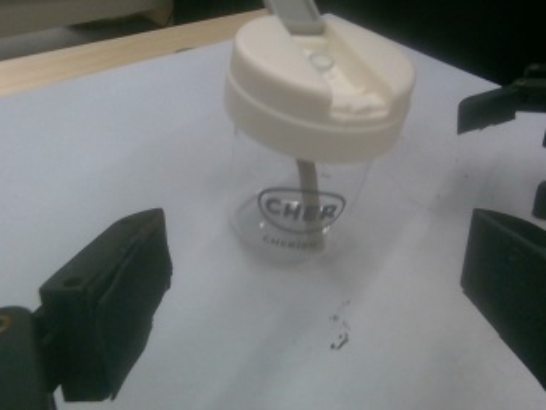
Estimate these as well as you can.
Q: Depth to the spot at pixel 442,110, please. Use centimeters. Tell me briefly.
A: Close to 39.1 centimetres.
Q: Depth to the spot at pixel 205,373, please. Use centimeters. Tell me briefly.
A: Close to 16.8 centimetres.
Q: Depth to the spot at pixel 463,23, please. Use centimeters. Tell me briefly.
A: Close to 65.9 centimetres.
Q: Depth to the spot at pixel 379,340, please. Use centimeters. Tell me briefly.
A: Close to 19.2 centimetres.
